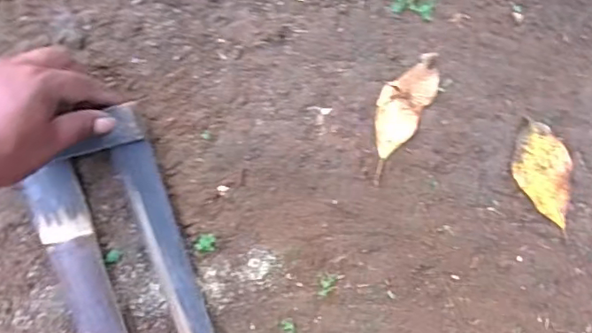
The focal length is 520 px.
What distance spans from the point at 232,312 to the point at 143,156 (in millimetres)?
166

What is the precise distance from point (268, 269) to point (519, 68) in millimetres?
296

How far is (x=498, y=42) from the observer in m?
0.44

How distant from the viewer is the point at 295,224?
19.06 inches

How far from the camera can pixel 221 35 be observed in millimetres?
462

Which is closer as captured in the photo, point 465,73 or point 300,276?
point 465,73

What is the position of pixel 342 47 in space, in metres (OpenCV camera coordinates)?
(0.042, -0.105, 0.450)

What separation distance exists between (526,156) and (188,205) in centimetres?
30.9

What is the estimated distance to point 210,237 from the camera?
0.49 m

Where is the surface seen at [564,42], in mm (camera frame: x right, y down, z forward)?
(241, -112, 430)

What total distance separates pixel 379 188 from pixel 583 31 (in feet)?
0.77

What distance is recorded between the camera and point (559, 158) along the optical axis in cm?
43.8

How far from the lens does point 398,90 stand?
1.468 ft

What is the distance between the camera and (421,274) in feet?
1.56

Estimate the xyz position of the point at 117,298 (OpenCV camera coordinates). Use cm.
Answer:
(-15.7, 11.8, 50.1)

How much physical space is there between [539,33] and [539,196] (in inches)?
5.82

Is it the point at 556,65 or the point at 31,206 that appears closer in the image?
the point at 556,65

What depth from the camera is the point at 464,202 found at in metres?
0.46

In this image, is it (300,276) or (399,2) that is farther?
(300,276)

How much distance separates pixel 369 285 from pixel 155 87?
0.870 feet

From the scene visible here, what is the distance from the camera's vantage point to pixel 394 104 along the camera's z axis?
17.72 inches
